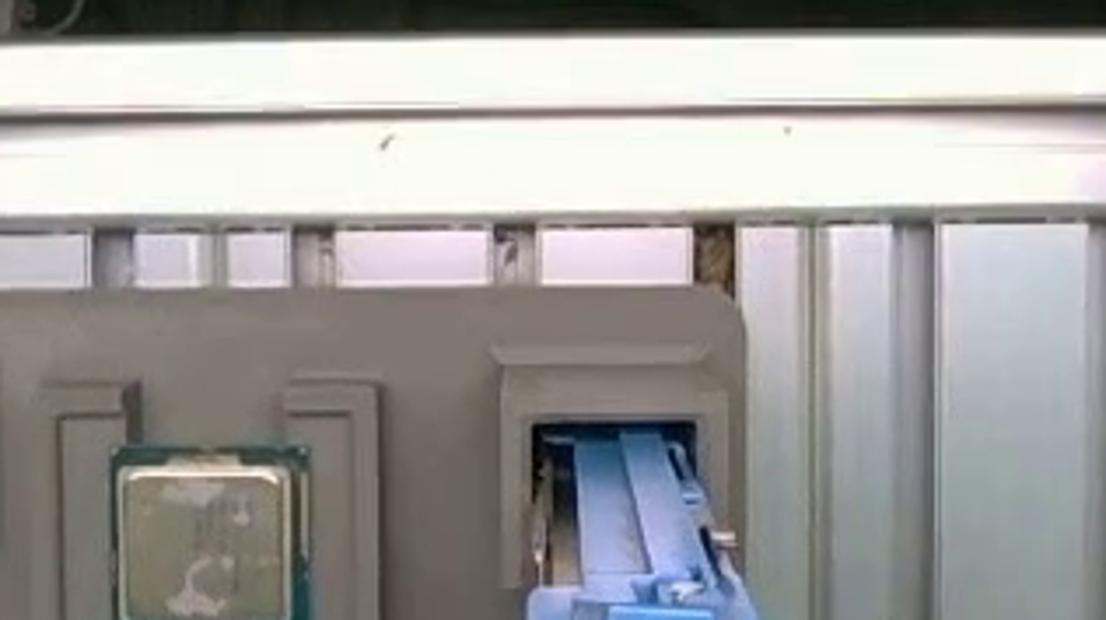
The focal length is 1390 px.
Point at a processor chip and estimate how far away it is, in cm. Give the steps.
Position in the image: (208, 555)
Edge pixels: (117, 546), (299, 546)
Size in pixels = 299 - 117 = 182 px
Physical size ≈ 3.4 cm
Distance = focal length × physical size / size in pixels = 1390 × 3.4 / 182 = 26.0 cm
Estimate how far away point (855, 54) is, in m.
0.276
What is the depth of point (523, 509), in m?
0.232
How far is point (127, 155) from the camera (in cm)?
27.5
